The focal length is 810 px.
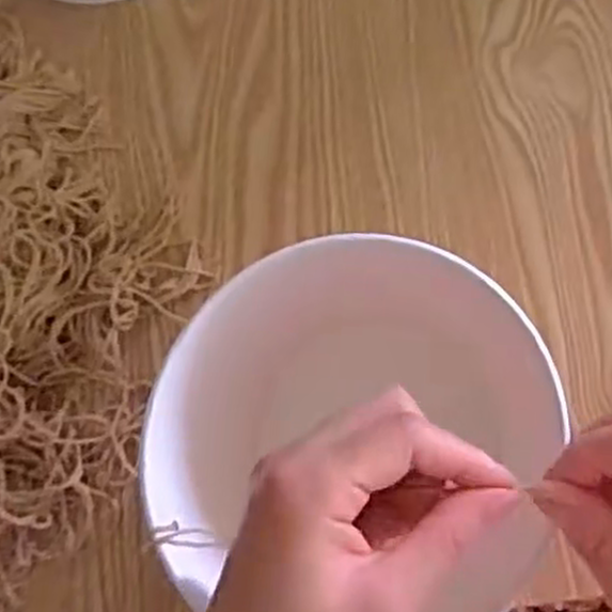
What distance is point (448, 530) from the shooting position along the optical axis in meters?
0.26

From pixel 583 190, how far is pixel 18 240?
31.5 centimetres

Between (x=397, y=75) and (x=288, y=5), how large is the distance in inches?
3.29

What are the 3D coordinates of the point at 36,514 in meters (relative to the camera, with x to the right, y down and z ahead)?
(-0.135, 0.104, 0.450)

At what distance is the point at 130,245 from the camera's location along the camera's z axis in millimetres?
470

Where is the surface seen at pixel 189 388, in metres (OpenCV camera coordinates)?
(-0.045, 0.031, 0.339)

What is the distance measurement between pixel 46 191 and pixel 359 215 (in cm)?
17.6

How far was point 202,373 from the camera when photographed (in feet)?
1.12

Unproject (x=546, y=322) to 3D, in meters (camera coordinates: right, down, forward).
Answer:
(0.134, 0.008, 0.441)

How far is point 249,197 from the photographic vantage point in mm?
479

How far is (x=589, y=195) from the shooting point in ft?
1.47

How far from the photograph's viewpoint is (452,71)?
0.47m

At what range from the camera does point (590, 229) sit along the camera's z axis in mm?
445

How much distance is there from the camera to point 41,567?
46.2 cm

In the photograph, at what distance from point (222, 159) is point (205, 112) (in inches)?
1.28

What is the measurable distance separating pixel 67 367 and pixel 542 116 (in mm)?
302

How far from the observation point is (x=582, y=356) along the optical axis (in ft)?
1.43

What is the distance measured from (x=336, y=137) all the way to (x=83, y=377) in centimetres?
19.5
